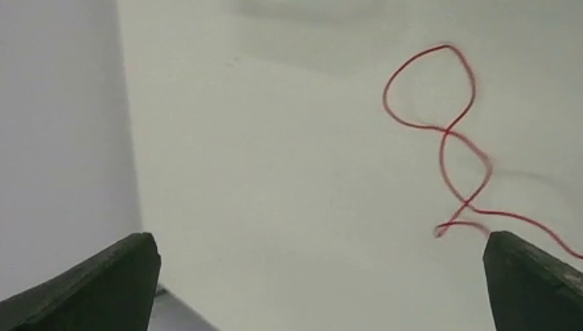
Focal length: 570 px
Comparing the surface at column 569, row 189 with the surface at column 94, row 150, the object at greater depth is the surface at column 94, row 150.
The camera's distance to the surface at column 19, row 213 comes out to 721 millimetres.
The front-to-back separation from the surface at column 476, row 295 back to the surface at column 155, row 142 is 337 millimetres.
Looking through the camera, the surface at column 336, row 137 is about 455 millimetres away.
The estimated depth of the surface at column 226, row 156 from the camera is 595 millimetres.
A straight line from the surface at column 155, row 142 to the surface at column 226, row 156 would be 162 millimetres long.
